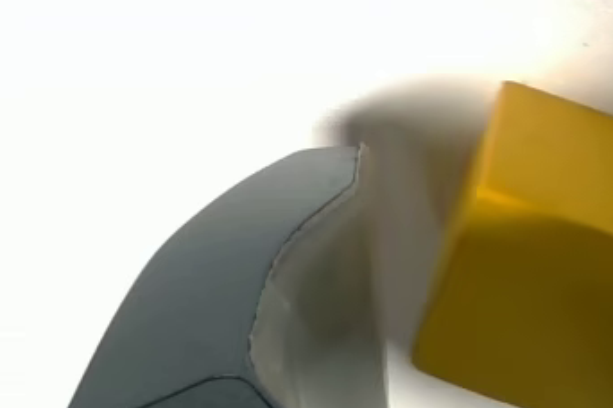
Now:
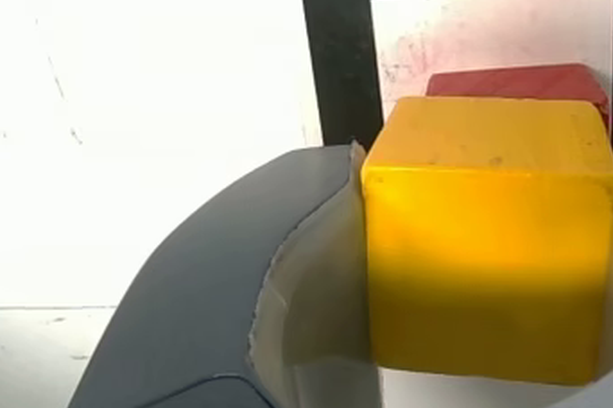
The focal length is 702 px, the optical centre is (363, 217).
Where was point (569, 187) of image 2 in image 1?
moved
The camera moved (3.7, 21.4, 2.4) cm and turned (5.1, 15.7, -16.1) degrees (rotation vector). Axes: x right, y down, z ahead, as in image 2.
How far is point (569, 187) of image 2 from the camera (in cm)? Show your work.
Same point in image 1: it moved, so can't triangulate
Estimated depth ≈ 10.2 cm
